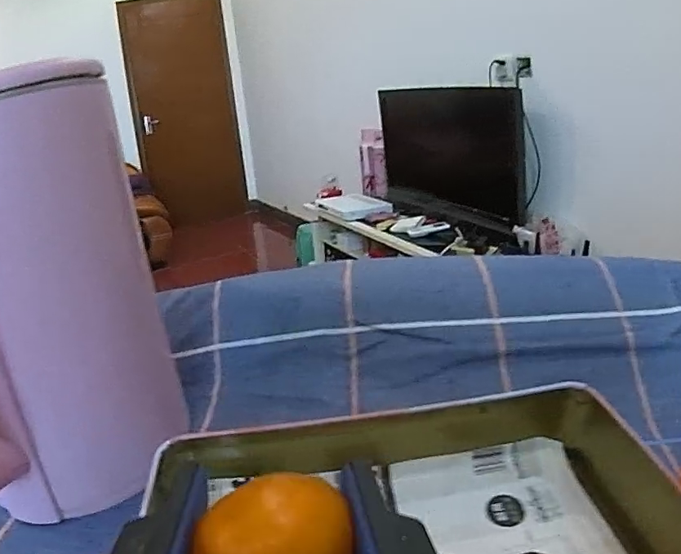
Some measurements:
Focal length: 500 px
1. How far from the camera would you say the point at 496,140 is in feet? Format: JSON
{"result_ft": 5.0}
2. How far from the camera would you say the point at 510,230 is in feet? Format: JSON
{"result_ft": 5.0}
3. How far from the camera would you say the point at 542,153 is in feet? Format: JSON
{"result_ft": 5.1}
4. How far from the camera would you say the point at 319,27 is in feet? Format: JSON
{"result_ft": 8.7}
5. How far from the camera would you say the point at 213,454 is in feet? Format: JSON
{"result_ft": 0.7}
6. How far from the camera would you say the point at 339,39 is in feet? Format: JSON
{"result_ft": 8.3}
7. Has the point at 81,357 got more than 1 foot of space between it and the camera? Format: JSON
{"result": false}
